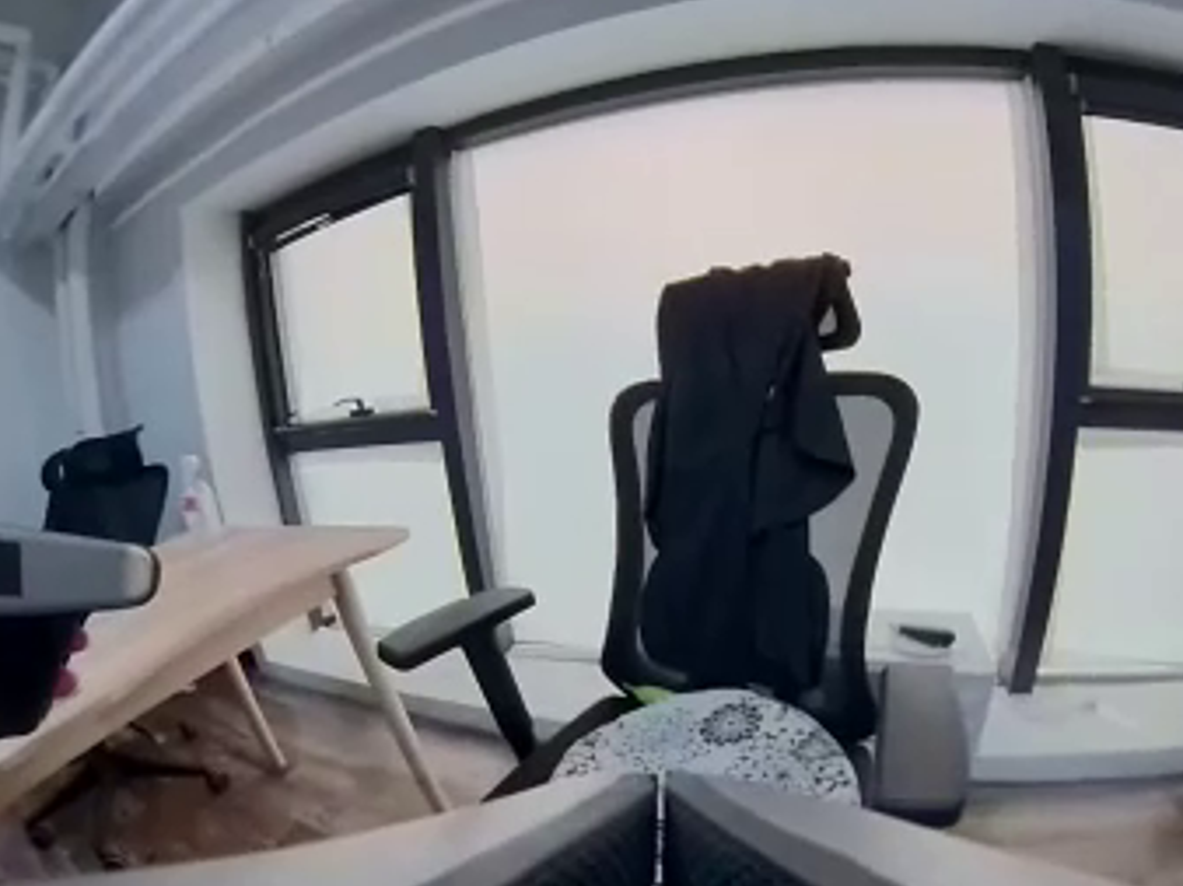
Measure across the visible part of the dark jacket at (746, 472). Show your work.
Actual size ≈ 31.9 cm
Edge pixels: (650, 465), (849, 481)
Size in the image = √((849 - 650)² + (481 - 465)²) = 200 px
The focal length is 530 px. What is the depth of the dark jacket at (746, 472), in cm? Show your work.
Depth = focal length × actual size / size in the image = 530 × 31.9 / 200 = 84.5 cm
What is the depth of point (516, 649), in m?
1.812
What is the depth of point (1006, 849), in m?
0.932
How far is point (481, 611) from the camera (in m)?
0.694
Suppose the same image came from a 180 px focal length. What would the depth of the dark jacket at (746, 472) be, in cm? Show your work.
Depth = focal length × actual size / size in the image = 180 × 31.9 / 200 = 28.7 cm
